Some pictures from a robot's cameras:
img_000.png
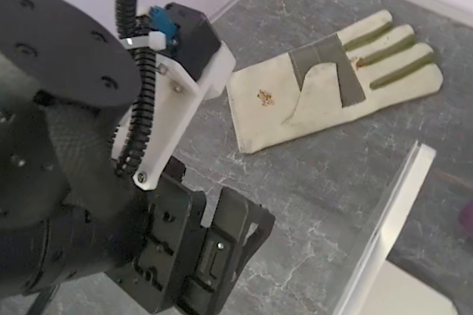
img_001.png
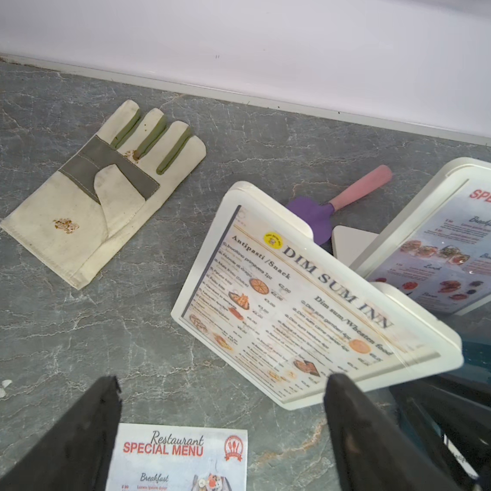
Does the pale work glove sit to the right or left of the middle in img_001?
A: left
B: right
A
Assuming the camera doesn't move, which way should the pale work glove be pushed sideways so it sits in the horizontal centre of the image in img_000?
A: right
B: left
B
